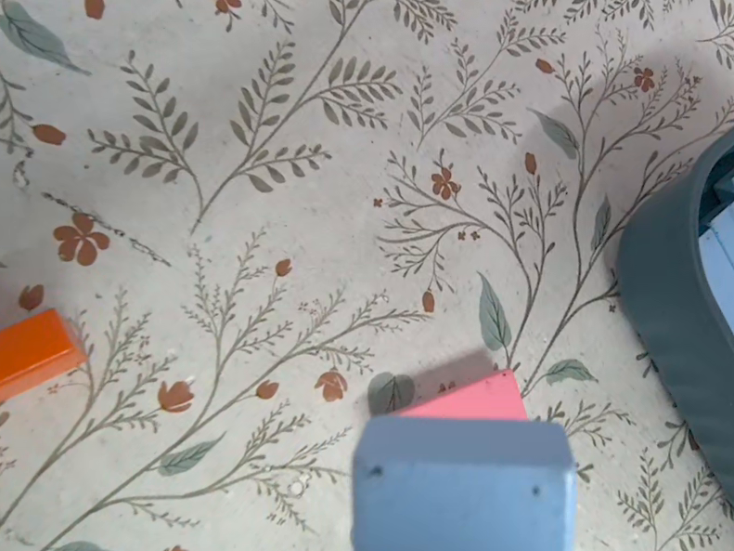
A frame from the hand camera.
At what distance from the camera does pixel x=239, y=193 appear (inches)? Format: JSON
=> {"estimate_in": 10.1}
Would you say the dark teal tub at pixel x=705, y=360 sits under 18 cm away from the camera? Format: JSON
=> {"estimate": false}
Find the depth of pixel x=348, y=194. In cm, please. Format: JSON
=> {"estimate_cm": 26.8}
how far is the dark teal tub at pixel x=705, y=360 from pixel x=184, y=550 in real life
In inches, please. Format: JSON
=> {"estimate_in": 8.4}
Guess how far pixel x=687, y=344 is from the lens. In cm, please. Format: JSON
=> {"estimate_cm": 25.5}
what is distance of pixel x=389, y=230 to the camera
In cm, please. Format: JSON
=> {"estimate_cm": 27.0}
